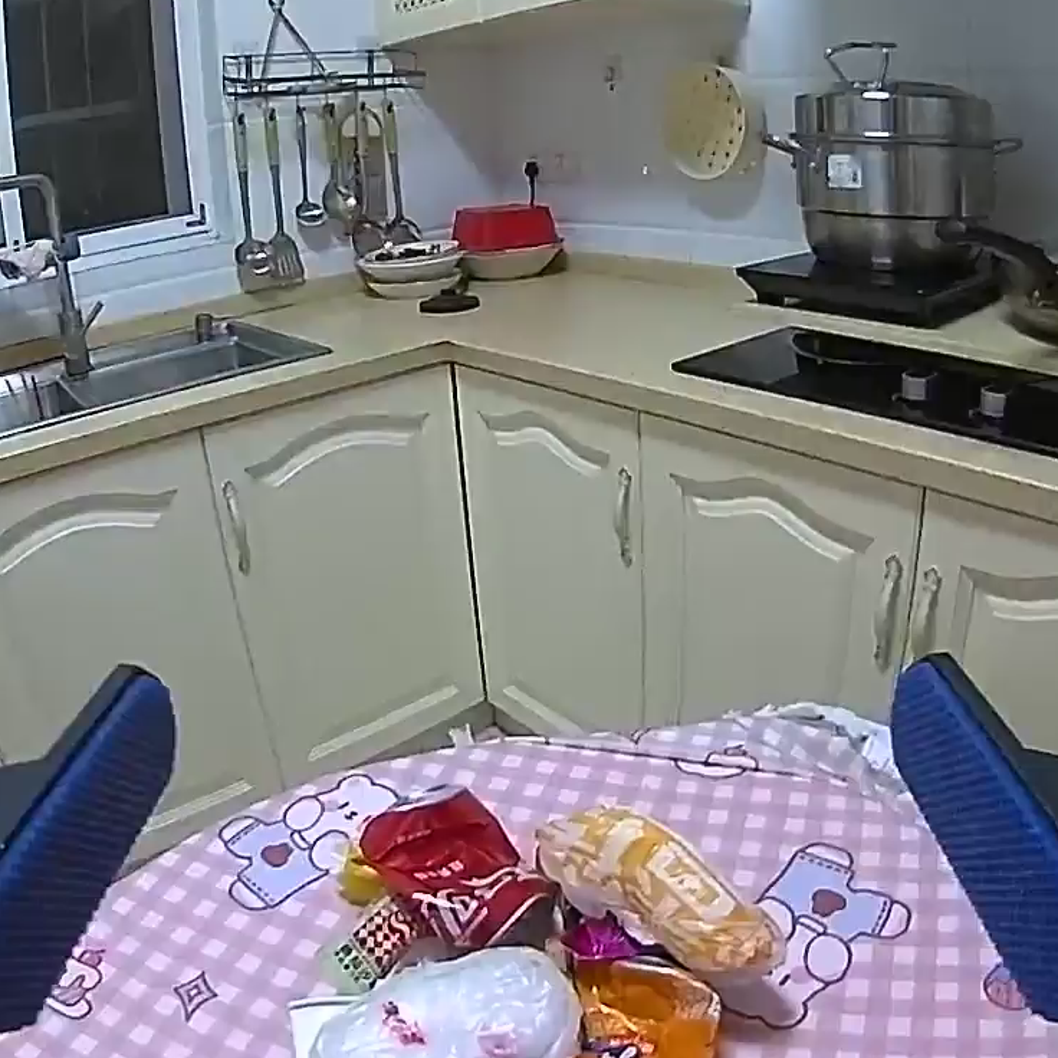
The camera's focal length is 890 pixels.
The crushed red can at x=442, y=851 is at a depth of 0.44 m.
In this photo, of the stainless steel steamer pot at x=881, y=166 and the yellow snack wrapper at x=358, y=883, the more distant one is the stainless steel steamer pot.
